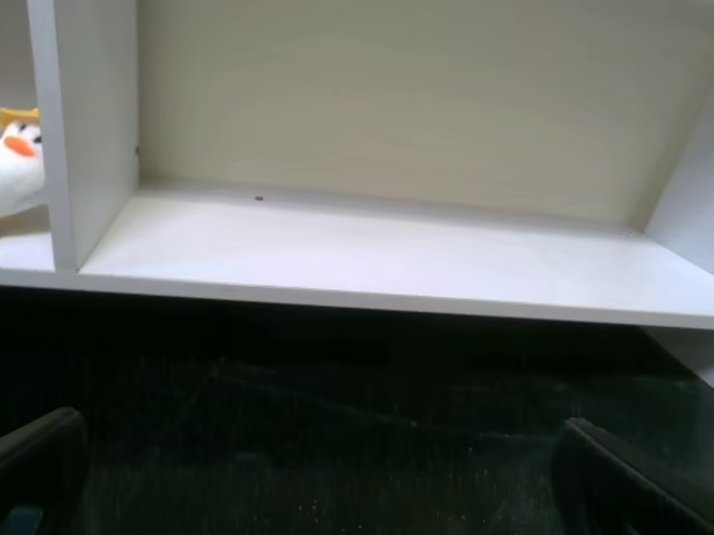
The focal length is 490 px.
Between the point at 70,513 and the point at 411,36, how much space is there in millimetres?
447

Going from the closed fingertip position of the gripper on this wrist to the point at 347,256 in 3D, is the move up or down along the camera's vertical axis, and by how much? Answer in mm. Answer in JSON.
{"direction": "up", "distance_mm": 40}

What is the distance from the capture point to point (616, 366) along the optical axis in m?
0.47

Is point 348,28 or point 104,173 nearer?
point 104,173

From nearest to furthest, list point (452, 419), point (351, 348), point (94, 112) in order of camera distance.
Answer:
point (94, 112) < point (452, 419) < point (351, 348)

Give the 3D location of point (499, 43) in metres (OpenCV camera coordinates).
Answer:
(0.128, -0.204, 0.455)

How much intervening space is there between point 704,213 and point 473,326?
0.24 metres

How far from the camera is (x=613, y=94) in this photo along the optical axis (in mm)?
493

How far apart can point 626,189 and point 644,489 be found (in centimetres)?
53.9

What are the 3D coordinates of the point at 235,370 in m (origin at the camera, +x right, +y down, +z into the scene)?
(-0.095, 0.080, 0.371)

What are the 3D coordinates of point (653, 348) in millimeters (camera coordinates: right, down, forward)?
(301, 83, 517)

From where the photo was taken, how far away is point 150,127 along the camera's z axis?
0.44 meters

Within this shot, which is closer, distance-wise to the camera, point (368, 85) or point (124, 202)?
point (124, 202)

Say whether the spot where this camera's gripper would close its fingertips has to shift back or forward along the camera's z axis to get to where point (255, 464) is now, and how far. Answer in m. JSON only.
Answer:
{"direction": "forward", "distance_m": 0.196}

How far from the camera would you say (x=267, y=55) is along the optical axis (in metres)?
0.43

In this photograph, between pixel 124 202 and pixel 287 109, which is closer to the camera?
pixel 124 202

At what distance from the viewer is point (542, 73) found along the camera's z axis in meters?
0.47

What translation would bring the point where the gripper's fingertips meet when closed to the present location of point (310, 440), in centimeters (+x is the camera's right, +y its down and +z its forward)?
(-2.4, 8.4, 22.2)

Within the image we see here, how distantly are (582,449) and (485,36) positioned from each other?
1.445 feet

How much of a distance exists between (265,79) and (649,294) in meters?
0.37

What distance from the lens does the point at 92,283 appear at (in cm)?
28.7

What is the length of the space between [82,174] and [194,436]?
178mm

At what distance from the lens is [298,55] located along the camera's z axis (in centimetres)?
43.3

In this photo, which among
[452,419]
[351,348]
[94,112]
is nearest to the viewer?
[94,112]

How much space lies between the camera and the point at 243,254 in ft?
1.12

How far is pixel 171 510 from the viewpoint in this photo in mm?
256

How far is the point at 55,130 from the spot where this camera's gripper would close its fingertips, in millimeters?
240
